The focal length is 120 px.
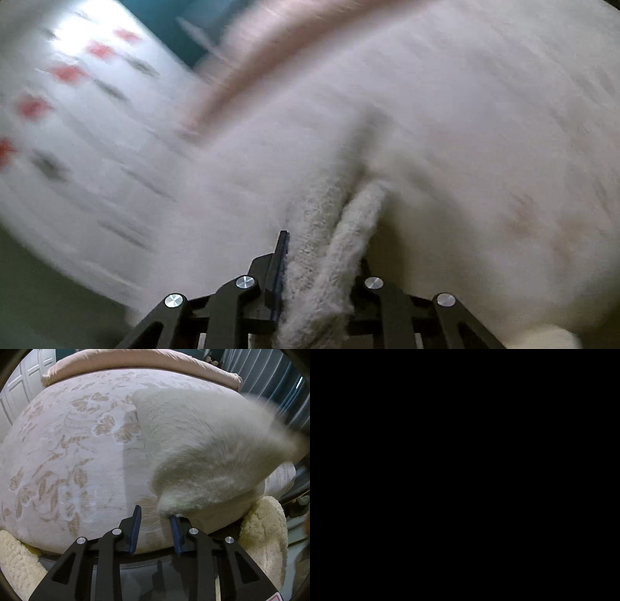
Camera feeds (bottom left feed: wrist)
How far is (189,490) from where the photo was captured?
0.102 metres

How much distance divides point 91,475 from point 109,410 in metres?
0.189

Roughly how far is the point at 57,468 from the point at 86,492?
83 mm

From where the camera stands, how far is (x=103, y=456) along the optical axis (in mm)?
186

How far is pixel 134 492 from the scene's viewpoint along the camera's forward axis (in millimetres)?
169

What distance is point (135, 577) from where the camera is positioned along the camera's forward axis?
14.0 centimetres

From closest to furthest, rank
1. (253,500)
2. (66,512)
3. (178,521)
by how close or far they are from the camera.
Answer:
(178,521) → (66,512) → (253,500)

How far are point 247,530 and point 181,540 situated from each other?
0.712 feet

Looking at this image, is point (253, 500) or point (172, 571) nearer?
point (172, 571)

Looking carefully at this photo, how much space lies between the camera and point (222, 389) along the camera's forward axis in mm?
613

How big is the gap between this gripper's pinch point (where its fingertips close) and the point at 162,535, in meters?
0.049

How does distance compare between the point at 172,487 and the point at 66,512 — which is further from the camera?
the point at 66,512

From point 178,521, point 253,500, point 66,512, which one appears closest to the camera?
point 178,521

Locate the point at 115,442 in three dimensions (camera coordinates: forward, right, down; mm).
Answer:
(203, -73, -66)

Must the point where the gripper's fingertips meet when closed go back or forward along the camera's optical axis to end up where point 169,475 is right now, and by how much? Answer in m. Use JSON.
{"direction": "back", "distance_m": 0.030}

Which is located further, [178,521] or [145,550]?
[145,550]

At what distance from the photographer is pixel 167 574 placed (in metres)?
0.148

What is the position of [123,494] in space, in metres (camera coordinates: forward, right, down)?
(0.165, -0.045, 0.022)

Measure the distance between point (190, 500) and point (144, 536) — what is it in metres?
0.089

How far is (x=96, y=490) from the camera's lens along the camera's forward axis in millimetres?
160

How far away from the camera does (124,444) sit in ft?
0.669

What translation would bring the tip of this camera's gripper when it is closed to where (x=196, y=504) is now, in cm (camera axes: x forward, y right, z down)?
(-2.8, 3.7, -1.2)

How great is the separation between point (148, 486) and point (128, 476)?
0.111 feet

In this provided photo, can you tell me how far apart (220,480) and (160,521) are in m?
0.097

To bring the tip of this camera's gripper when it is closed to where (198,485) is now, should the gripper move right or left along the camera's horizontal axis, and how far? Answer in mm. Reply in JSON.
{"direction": "right", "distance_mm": 39}

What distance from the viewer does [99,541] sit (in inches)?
2.57

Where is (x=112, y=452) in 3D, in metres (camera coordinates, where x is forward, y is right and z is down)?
(0.192, -0.075, -0.045)
